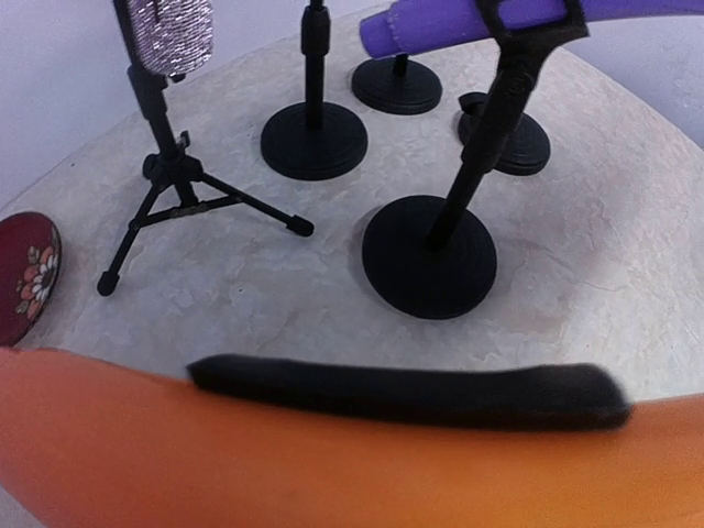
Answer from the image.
> checking depth order, the surface at (167,371) or the surface at (524,283) nearer the camera? Reply in plain English.
The surface at (167,371).
> If I'm looking through this camera, how far away is the surface at (336,133)? Reply in plain English.
37.4 centimetres or so.
> Taking depth into account, what's the distance between the surface at (550,64) and the surface at (336,133)? Reply in plain English.
I'd say 43.6 centimetres.
> Need to know the nearer one: the surface at (90,34) or the surface at (550,64). Reply in plain English.
That's the surface at (90,34).
> Measure the surface at (463,152) to the surface at (167,371), straight line. Reply in plain English.
approx 25.7 centimetres
> Does the surface at (463,152) lie farther from the camera than the surface at (83,354)?
no
> Any idea how far the surface at (524,283) is from the surface at (90,34)? Reply in plain English.
About 49.7 centimetres apart.
